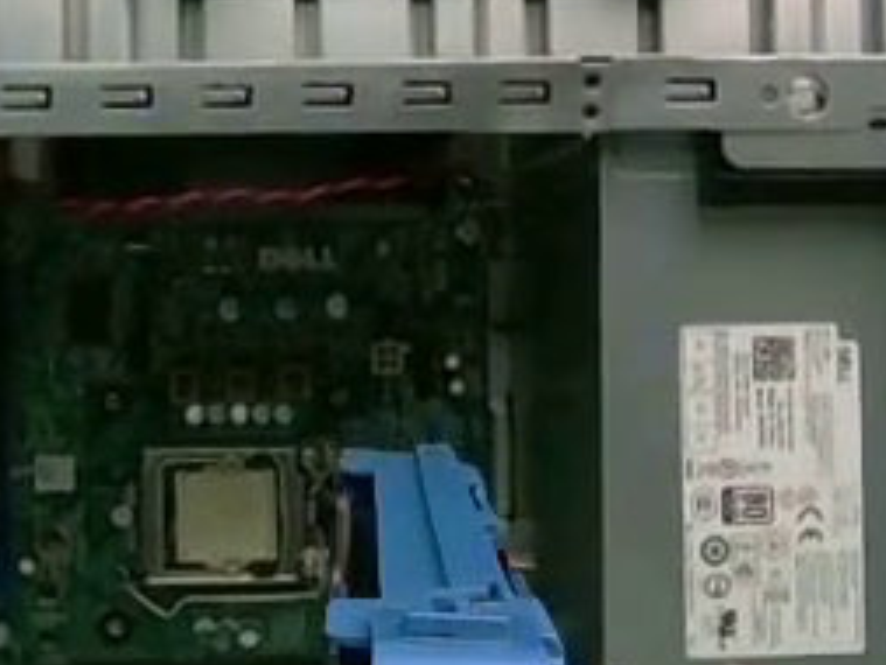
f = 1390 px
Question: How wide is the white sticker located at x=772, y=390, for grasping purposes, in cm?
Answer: 4.1 centimeters

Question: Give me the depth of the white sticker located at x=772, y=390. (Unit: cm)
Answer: 32.3 centimeters

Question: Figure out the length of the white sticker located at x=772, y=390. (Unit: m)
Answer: 0.077 meters

